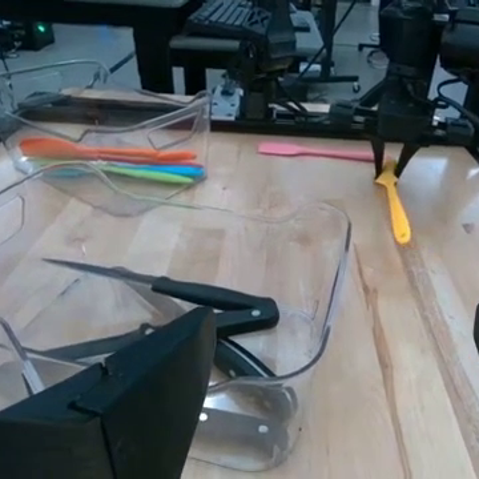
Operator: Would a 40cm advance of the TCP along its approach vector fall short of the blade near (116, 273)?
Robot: No
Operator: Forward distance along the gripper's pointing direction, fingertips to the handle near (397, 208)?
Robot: Around 0.402m to go.
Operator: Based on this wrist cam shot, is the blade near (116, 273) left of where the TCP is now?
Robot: Yes
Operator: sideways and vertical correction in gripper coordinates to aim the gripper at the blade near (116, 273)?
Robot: Shift 0.180m left and 0.103m down.
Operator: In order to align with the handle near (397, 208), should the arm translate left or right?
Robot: Right, no doubt.
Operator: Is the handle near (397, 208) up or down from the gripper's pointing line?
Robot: You'd move down.
